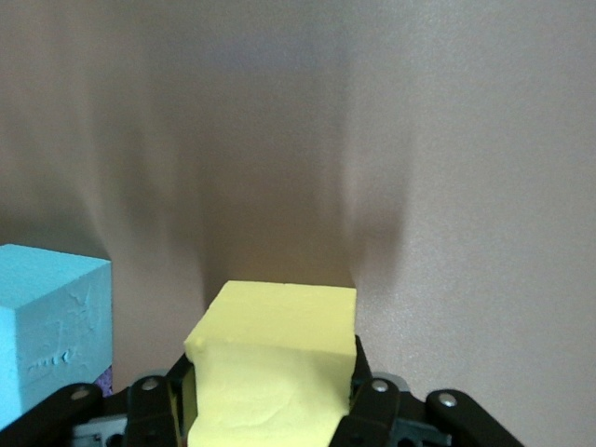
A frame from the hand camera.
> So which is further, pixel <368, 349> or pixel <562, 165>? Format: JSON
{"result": "pixel <368, 349>"}
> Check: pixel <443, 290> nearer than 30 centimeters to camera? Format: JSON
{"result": true}
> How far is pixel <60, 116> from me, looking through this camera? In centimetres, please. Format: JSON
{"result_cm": 17.0}
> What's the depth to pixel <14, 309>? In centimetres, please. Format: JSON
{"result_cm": 13.0}
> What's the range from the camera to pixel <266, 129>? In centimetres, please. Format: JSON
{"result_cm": 16.2}
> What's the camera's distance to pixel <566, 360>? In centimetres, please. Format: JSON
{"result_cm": 17.0}
